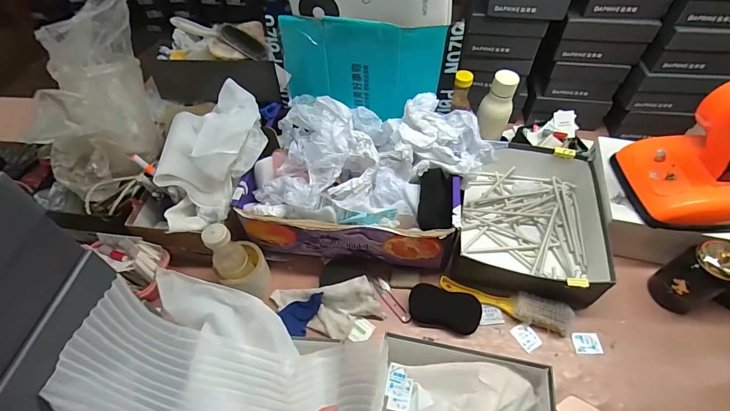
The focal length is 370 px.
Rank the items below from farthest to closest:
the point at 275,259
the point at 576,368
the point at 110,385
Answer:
the point at 275,259 → the point at 576,368 → the point at 110,385

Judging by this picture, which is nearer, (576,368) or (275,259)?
(576,368)

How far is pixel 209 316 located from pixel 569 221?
0.709m

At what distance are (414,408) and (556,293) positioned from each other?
327 mm

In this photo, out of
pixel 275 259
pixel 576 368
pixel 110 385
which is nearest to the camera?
pixel 110 385

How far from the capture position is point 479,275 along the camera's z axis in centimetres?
70.1

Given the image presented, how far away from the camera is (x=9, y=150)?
2.945 feet

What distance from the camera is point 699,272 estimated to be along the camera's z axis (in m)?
0.610

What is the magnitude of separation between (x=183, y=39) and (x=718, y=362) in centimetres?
121.9

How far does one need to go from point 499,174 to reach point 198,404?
28.02 inches

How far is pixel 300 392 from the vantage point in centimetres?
53.6

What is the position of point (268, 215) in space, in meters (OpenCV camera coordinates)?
(-0.170, 0.018, 0.655)

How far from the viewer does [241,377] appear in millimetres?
507

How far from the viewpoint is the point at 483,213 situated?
0.814 meters

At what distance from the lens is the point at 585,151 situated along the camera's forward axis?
0.836m

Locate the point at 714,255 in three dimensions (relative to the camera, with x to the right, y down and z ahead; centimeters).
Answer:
(54.8, 7.9, 58.5)

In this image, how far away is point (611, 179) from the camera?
723mm

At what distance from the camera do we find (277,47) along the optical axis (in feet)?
2.424

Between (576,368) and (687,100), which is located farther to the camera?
(687,100)

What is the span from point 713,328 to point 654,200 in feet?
0.825

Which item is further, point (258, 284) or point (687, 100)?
point (687, 100)

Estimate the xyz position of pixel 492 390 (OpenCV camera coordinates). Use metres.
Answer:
(0.170, 0.245, 0.496)

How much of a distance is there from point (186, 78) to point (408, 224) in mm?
634
